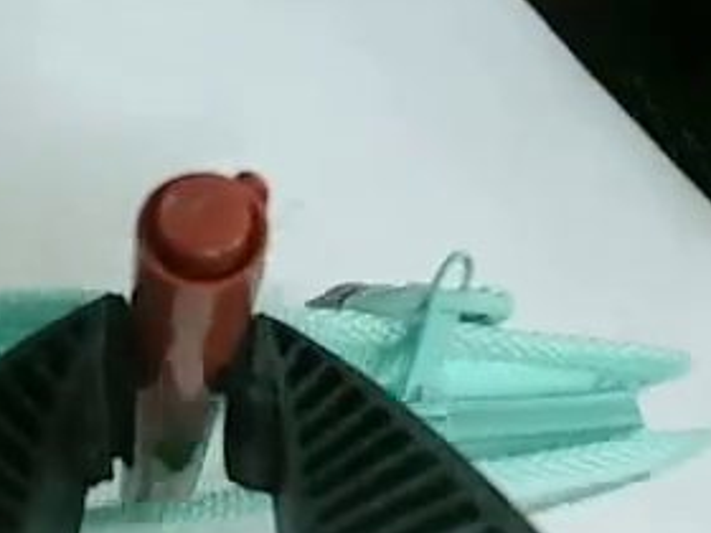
the surface at (191, 115) distance to camera: 44cm
closest to lens, the surface at (344, 204) or the surface at (41, 247): the surface at (41, 247)
distance camera to the surface at (544, 315): 46cm
the surface at (62, 255) camera depth: 39cm
